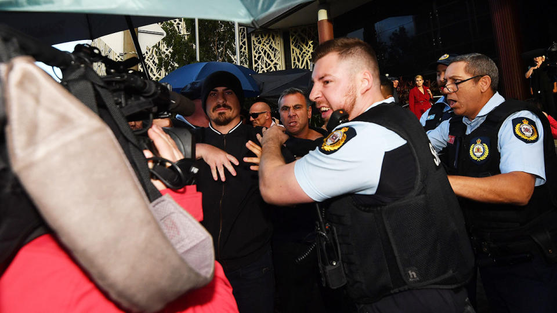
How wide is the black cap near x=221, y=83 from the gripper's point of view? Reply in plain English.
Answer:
Approximately 0.19 m.
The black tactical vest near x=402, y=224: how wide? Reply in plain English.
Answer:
It measures about 0.51 m.
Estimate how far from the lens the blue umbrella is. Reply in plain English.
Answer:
Approximately 3.41 m.
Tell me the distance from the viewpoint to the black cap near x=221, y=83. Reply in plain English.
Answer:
Approximately 1.82 m.
